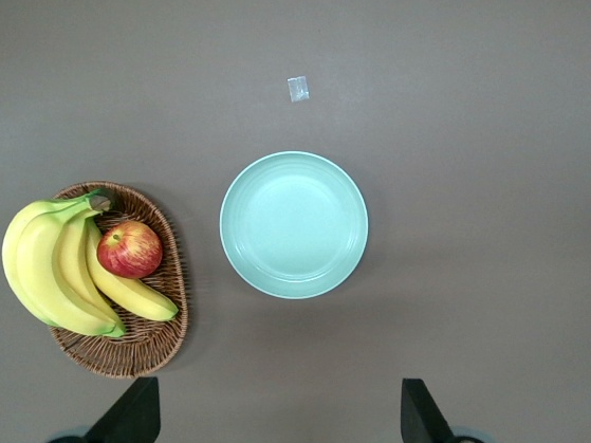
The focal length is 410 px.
How far does point (395, 111) lie from the point of view of this shot? Round it. Reply in plain English.
Point (395, 111) sits 54 centimeters from the camera.
Does point (96, 326) lie beyond 84 centimeters of the camera?
No
Tell me the distance between the camera and point (211, 179). Round it. Reply in plain English.
Point (211, 179) lies at roughly 57 centimeters from the camera.
From point (128, 167), how far is point (538, 215)? Round it. Reply in plain English.
The direct distance between point (128, 167) and point (538, 215) works out to 57 centimeters.
Check: point (448, 41) nearer than 30 centimeters to camera?
No
Depth estimate for point (128, 167), please. Round it. Reply in plain English.
In camera coordinates, point (128, 167) has a depth of 58 centimeters.
Tell me the distance between the camera and point (497, 241). Round it. Reply in plain English.
Relative to the camera, point (497, 241) sits at a depth of 55 centimeters.
what's the real distance point (211, 179) to point (497, 241)
Round it. Reply in plain English.
In the real scene, point (211, 179) and point (497, 241) are separated by 40 centimeters, point to point.
